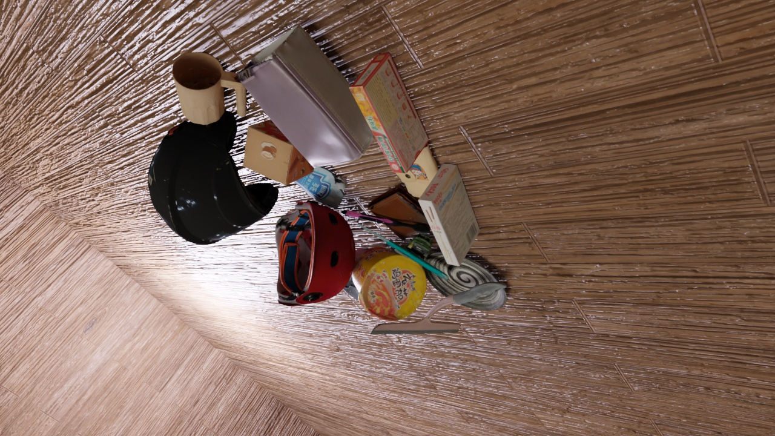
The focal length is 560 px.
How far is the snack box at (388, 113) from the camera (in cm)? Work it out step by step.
Opposite edges: (367, 64), (415, 160)
Real span ≈ 15.3 cm
Apparent span = √((415 − 367)² + (160 − 64)²) = 107 px
Depth = focal length × real span ÷ apparent span = 560 × 15.3 ÷ 107 = 80.1 cm
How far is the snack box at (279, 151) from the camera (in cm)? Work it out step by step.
Opposite edges: (248, 126), (297, 180)
Real span ≈ 12.7 cm
Apparent span = √((297 − 248)² + (180 − 126)²) = 73 px
Depth = focal length × real span ÷ apparent span = 560 × 12.7 ÷ 73 = 97.4 cm
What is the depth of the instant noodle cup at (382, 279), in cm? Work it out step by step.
Opposite edges: (353, 269), (422, 301)
Real span ≈ 15.4 cm
Apparent span = √((422 − 353)² + (301 − 269)²) = 76 px
Depth = focal length × real span ÷ apparent span = 560 × 15.4 ÷ 76 = 113.5 cm
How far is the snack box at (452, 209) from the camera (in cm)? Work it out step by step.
Opposite edges: (435, 175), (464, 258)
Real span ≈ 14.2 cm
Apparent span = √((464 − 435)² + (258 − 175)²) = 88 px
Depth = focal length × real span ÷ apparent span = 560 × 14.2 ÷ 88 = 90.4 cm
